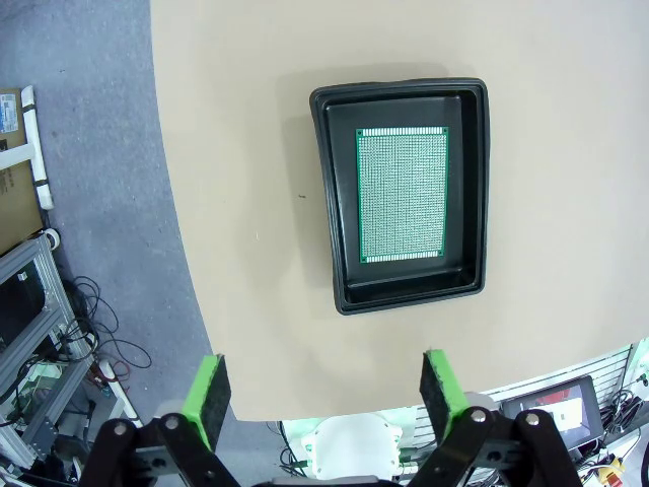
Depth estimate for the surface at x=424, y=214, please.
=> 12.5 inches
In this image, which is closer: the surface at x=625, y=178 or the surface at x=575, y=63?
=> the surface at x=575, y=63
Please tell me the depth of the surface at x=333, y=406 as seen from the camera.
=> 16.2 inches
The surface at x=364, y=284 closer than 10 inches to the lens? True or false?
=> false
i need the depth for the surface at x=312, y=472
=> 21.5 inches
